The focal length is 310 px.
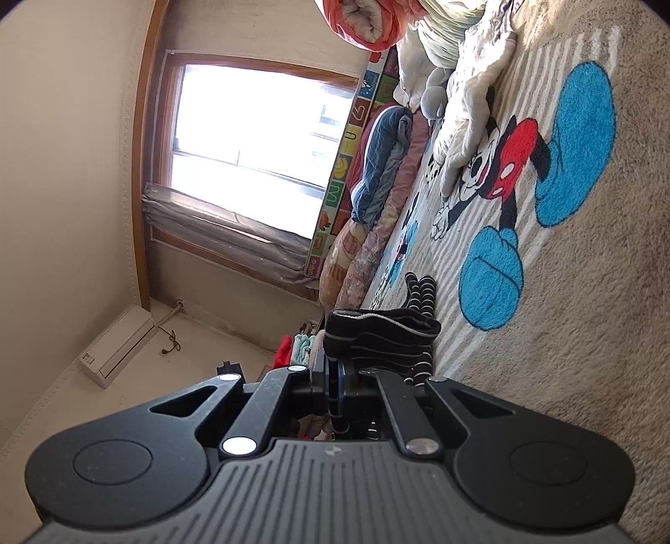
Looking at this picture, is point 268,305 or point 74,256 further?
point 268,305

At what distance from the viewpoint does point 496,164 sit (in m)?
0.257

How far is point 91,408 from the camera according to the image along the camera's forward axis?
1.719 metres

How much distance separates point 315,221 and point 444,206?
62.43 inches

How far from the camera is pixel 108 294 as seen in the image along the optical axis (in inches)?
86.15

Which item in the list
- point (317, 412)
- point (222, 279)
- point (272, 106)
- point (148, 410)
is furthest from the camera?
point (222, 279)

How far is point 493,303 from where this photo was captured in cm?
18.6

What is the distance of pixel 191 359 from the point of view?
2.424m

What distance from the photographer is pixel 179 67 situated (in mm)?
1602

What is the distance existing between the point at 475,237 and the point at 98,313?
282.0cm

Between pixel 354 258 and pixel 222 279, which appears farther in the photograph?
pixel 222 279

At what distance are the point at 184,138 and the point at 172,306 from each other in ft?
5.411

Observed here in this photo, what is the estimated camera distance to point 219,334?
2738mm

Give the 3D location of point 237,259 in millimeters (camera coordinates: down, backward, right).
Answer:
(-165, -2165, -667)

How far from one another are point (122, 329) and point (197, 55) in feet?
7.336

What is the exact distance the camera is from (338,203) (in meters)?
1.831

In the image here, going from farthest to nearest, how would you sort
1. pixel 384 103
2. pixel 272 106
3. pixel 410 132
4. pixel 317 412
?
pixel 272 106 > pixel 384 103 > pixel 410 132 > pixel 317 412

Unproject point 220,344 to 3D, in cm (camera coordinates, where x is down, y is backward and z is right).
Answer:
(56.0, -265.0, -98.8)

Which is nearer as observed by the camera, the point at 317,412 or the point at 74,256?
the point at 317,412

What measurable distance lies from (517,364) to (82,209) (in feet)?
7.903

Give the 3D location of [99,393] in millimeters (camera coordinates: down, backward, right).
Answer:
(881, -1852, -1827)

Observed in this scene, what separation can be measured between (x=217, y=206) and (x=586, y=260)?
7.339 ft

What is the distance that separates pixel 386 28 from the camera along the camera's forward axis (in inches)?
22.20
